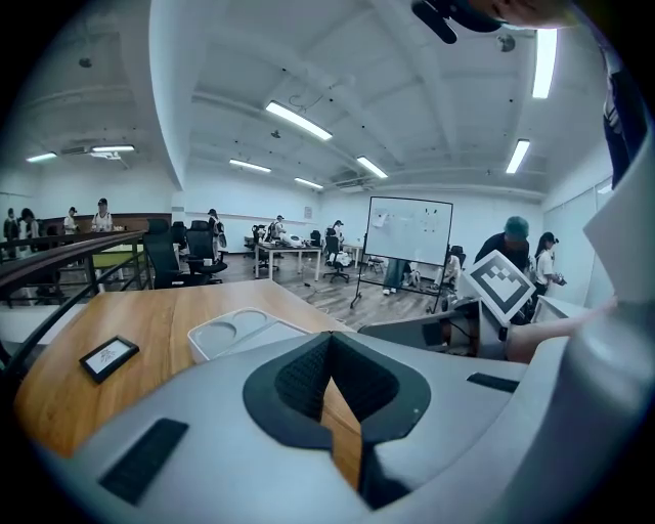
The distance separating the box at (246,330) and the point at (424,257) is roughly 2.53 metres.
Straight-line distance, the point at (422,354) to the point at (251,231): 6.43 metres.
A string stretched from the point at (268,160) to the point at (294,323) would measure 5.82 metres.
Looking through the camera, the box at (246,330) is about 0.33 metres away.
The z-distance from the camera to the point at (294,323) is 0.53 metres.
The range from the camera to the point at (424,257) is 2.19 metres.
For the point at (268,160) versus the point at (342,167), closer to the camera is the point at (268,160).
